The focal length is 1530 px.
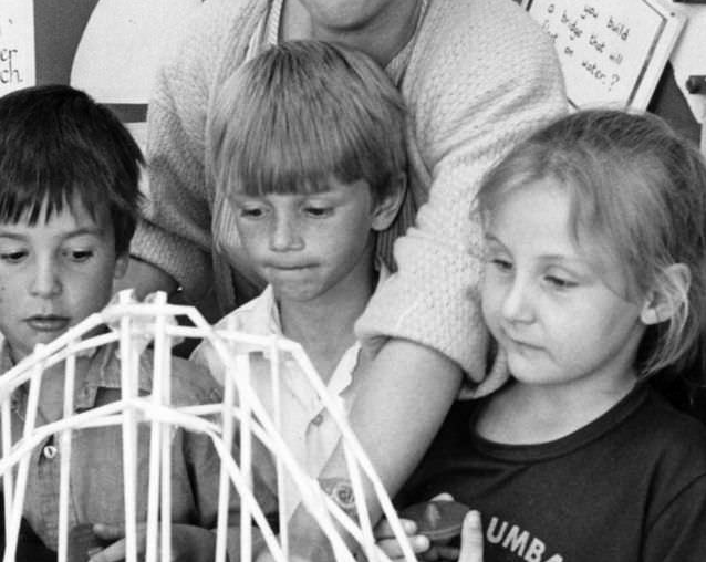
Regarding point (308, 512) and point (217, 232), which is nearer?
point (308, 512)

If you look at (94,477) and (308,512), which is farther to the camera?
(94,477)

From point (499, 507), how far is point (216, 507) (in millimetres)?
309

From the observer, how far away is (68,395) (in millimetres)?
1198

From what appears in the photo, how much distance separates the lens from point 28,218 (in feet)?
5.44

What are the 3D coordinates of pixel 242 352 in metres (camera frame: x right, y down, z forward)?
(-0.09, 0.06, 1.21)

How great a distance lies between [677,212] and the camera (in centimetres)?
148

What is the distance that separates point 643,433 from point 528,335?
143 mm

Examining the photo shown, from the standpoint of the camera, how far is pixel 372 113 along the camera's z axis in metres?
1.60

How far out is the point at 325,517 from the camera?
1106 mm

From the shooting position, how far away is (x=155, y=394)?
3.80 feet

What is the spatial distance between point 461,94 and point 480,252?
0.67 feet

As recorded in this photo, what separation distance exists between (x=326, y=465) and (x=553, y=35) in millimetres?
1232

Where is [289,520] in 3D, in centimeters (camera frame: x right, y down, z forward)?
(-6, 23, 144)

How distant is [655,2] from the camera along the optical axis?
7.73 feet

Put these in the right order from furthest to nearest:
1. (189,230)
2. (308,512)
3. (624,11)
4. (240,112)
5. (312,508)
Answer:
(624,11), (189,230), (240,112), (308,512), (312,508)

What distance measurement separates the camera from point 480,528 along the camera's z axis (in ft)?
4.60

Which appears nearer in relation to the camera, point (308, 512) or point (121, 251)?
point (308, 512)

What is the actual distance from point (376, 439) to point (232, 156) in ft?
1.10

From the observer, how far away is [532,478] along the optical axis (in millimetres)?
1491

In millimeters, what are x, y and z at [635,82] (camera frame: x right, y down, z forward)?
(427, -302, 2387)

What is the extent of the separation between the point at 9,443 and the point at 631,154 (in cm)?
65

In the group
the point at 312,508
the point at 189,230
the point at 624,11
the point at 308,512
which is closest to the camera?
the point at 312,508
